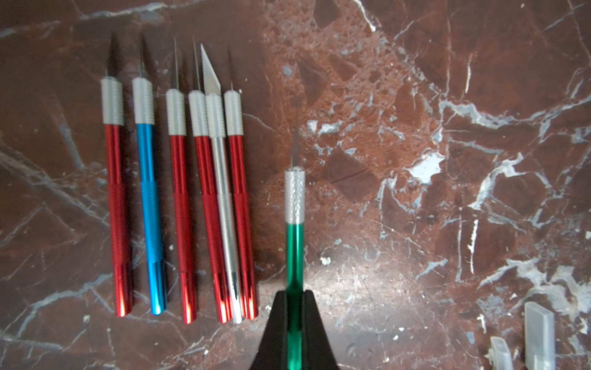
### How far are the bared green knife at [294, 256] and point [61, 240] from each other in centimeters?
13.0 cm.

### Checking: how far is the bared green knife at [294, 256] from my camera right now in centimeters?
7.8 cm.

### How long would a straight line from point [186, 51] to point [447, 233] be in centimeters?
17.6 cm.

